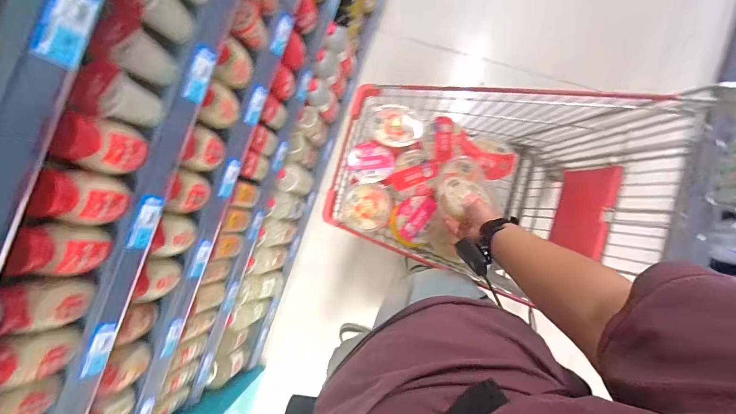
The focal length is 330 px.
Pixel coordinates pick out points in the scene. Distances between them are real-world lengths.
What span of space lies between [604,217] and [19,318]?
41.56 inches

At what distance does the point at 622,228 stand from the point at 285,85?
933mm

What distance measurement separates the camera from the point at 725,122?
131.4 cm

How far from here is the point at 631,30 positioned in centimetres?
157.4

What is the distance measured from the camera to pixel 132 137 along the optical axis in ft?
1.71

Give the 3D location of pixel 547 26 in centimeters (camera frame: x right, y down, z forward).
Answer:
(94.6, -95.3, 172.1)

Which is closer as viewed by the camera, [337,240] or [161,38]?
[161,38]

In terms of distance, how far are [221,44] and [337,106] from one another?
0.72m

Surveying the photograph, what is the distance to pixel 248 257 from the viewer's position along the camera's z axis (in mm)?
1101

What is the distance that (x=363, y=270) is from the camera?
181.7 cm

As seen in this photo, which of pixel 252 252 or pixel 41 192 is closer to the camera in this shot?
pixel 41 192

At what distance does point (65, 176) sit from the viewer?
464 millimetres

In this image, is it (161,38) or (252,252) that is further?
(252,252)

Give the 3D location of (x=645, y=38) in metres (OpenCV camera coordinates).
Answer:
(1.336, -0.811, 1.574)

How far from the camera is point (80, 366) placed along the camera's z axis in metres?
0.57

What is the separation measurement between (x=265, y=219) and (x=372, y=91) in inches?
23.14

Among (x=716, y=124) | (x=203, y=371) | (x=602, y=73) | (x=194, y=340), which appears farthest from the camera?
(x=602, y=73)

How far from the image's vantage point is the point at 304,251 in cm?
173.2

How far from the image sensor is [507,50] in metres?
1.89

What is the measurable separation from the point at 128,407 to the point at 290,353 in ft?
3.19

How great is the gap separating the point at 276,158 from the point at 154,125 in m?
0.52

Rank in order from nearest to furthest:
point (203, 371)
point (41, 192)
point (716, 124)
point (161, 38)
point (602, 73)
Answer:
1. point (41, 192)
2. point (161, 38)
3. point (203, 371)
4. point (716, 124)
5. point (602, 73)

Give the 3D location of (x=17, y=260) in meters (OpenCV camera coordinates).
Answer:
(-0.460, 0.070, 0.429)
